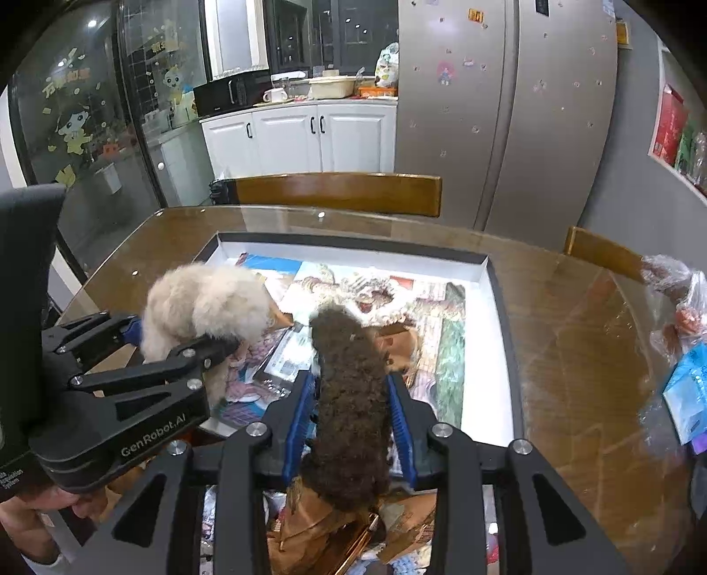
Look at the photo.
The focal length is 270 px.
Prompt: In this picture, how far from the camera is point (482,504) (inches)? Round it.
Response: Around 2 in.

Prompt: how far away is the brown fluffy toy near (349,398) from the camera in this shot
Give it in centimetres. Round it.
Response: Around 9 cm.

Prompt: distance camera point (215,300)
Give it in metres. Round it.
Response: Around 0.14 m.

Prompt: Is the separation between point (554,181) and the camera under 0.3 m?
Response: No.

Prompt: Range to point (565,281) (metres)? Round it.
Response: Around 0.28 m.

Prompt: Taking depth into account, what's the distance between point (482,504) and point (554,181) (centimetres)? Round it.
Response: Around 125 cm.

